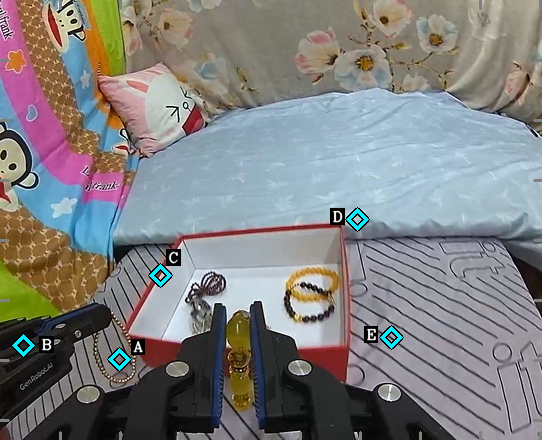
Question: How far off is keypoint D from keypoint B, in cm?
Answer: 40.6 cm

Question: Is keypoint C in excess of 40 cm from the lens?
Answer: no

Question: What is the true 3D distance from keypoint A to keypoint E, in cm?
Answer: 32.6 cm

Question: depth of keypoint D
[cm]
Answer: 40.8 cm

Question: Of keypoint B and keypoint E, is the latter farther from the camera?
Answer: yes

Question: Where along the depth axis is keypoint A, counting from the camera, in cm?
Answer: 29.7 cm

